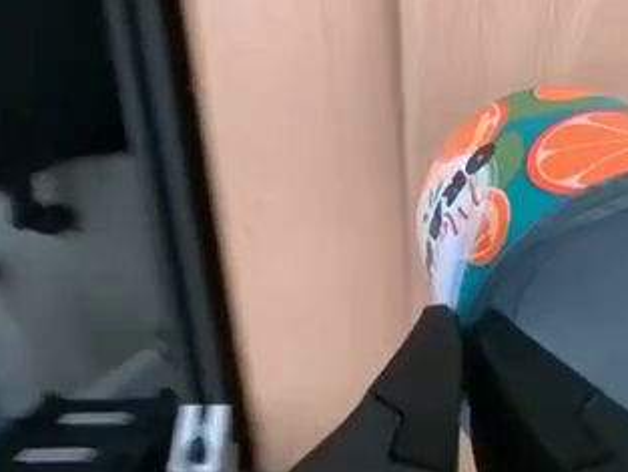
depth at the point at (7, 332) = 130 cm.
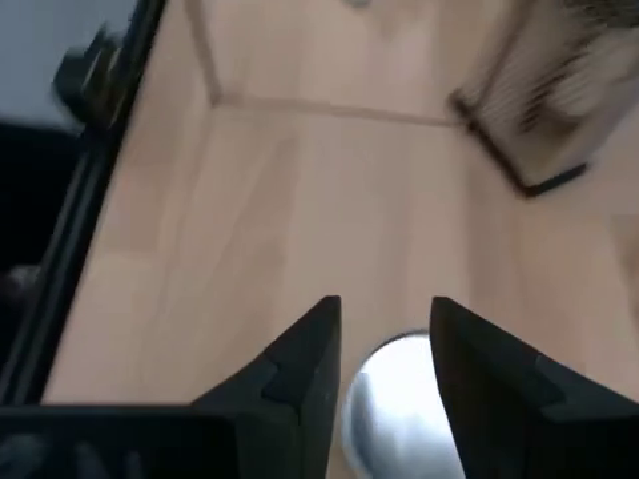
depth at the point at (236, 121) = 34 cm.
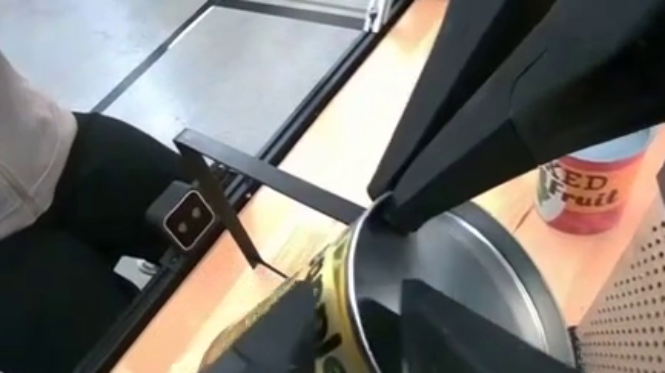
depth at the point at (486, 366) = 7 cm.
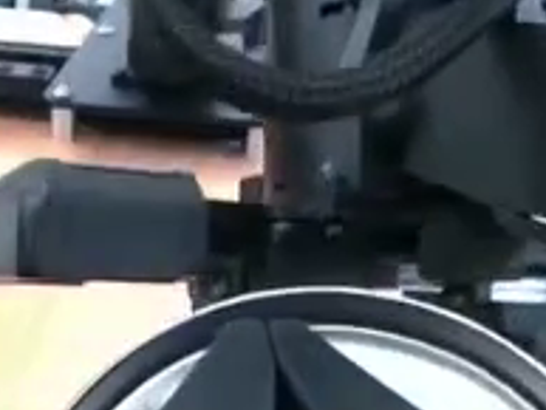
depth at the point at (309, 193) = 19 cm.
